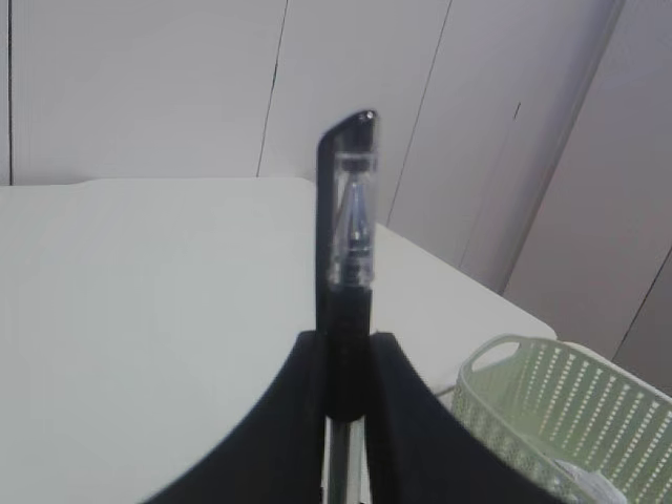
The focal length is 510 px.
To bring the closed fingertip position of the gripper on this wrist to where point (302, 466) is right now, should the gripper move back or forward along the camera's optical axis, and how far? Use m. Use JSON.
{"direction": "back", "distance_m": 0.050}

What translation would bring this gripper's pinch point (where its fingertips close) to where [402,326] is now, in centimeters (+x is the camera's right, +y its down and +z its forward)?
(7.5, 7.4, 47.5)

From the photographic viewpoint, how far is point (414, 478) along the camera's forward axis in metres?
0.066

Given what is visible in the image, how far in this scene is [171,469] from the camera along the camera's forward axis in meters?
0.348

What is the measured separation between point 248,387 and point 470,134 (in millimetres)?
1094

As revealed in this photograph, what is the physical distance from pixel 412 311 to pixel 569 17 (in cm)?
116.3

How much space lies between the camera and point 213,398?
417mm

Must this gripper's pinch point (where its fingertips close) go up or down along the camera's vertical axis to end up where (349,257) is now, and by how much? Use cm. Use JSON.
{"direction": "up", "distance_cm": 2.7}

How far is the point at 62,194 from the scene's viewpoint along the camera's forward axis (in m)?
0.705

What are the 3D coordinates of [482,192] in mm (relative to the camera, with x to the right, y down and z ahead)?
(431, -124, 1523)

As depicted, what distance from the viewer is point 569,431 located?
0.446 metres

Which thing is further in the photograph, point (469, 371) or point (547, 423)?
point (547, 423)

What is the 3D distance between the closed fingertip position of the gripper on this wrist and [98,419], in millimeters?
321

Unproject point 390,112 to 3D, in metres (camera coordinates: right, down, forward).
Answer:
(0.119, -0.268, 1.137)

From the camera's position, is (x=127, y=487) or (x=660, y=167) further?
(x=660, y=167)

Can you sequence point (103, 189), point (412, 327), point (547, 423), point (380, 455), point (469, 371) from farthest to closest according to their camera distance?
point (103, 189), point (412, 327), point (547, 423), point (469, 371), point (380, 455)

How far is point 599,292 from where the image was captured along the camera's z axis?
159.3 cm

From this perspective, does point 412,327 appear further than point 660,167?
No

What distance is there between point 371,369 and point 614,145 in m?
1.664

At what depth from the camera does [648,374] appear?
1511 mm

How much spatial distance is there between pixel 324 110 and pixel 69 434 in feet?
2.556

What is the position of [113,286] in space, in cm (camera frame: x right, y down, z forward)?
(-22.7, 5.3, 53.1)

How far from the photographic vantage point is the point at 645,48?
1.454m

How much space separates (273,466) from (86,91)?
0.786 m

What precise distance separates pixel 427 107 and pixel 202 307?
2.786 ft

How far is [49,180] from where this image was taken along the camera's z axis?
0.755 m

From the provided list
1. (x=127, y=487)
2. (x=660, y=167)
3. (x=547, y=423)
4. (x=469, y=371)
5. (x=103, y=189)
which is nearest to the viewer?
(x=127, y=487)
